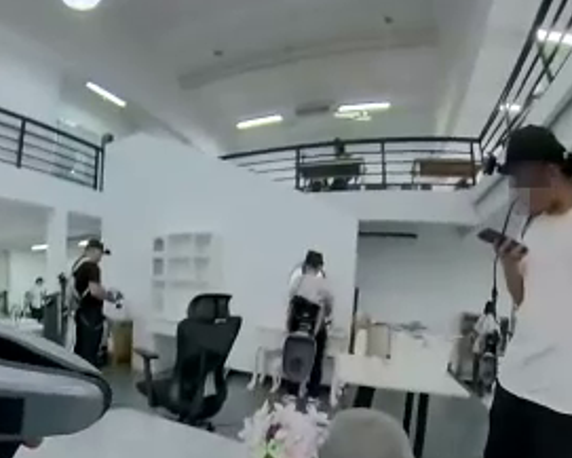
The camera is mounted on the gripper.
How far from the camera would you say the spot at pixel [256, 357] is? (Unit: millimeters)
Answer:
3661mm.
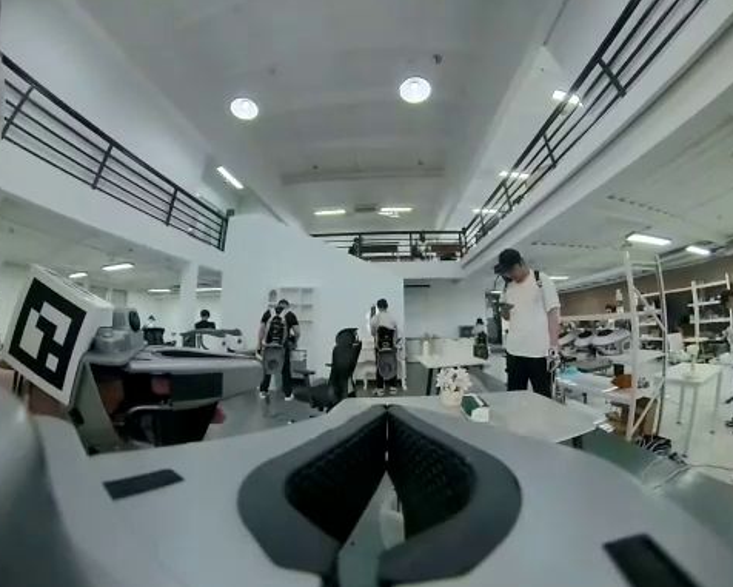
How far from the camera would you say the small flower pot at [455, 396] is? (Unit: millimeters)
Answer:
1066mm.
